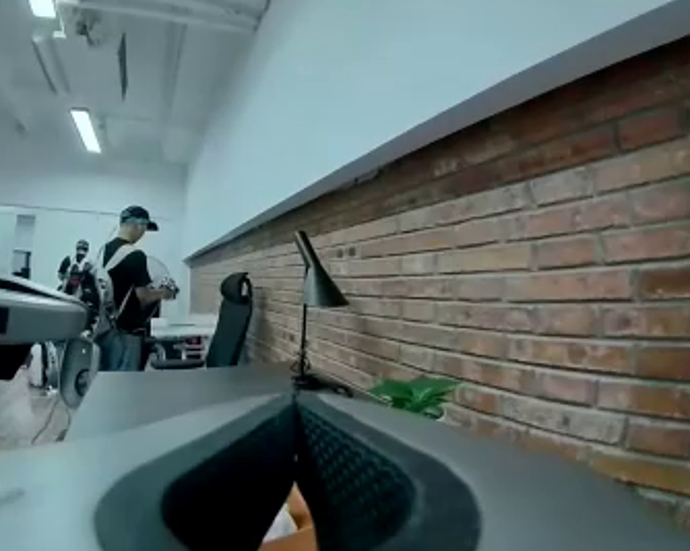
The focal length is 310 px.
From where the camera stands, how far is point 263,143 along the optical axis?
1456 mm

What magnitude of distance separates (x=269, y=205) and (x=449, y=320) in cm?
94.0

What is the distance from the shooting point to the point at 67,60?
5.134 feet

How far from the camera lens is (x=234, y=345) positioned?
158.1cm

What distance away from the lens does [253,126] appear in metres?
1.61

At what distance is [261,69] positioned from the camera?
152.0 centimetres

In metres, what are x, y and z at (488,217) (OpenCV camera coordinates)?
(0.316, -0.120, 0.660)

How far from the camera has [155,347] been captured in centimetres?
182.6

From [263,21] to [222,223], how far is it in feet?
4.78

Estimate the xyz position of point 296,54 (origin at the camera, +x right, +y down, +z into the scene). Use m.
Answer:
(-0.184, -0.954, 1.137)

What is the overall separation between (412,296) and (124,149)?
5.24 m

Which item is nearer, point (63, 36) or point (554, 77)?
point (554, 77)

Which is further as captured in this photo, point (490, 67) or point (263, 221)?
point (263, 221)

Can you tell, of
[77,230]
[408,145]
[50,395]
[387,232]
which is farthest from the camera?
[77,230]

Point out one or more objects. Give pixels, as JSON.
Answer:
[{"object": "box", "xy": [286, 547]}]

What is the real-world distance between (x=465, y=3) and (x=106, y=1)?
220.4cm

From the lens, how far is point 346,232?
110.9 cm

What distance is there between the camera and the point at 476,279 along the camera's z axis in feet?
2.26
